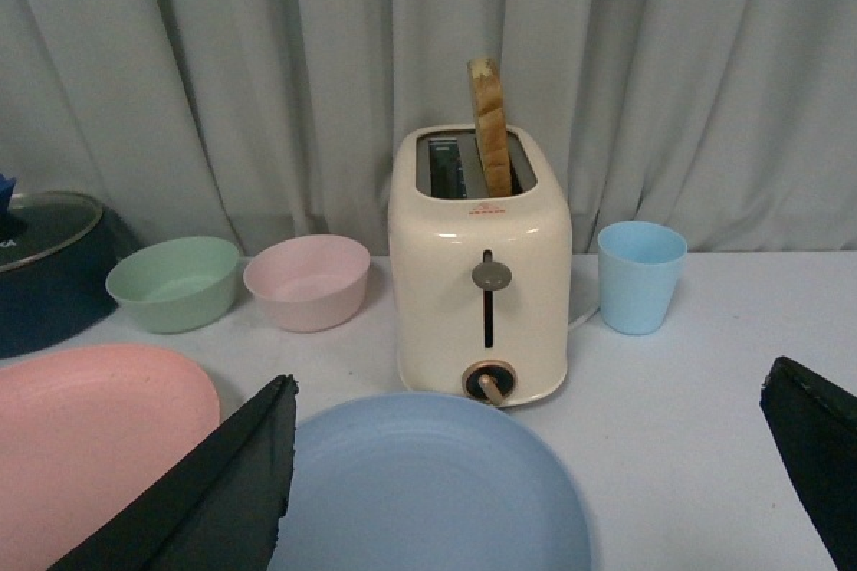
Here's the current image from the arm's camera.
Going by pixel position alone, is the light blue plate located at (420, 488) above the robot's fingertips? No.
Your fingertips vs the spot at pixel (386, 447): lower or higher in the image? The fingertips are higher in the image.
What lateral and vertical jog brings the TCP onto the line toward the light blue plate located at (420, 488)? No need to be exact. 1 inch to the left and 10 inches down.
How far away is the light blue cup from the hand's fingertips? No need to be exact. Roughly 16 inches.
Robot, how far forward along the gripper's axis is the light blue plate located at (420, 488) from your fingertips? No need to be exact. Roughly 7 inches.
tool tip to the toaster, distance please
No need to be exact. Roughly 10 inches.
